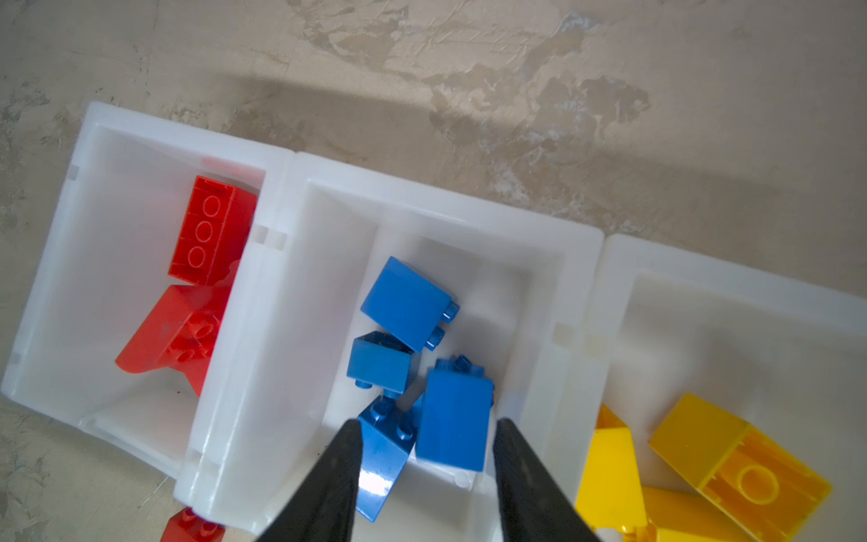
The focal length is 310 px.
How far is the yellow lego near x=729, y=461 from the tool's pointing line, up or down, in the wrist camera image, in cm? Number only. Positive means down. 3.4
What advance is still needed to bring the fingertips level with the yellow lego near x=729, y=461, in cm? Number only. 1.4
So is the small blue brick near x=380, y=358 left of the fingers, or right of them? left
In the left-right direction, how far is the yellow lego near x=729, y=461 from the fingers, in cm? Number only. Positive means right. 12.3
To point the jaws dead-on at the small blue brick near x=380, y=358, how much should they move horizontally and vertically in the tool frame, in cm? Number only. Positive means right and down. -2.3, 2.3
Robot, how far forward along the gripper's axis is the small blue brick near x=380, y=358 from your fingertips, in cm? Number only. 6.0
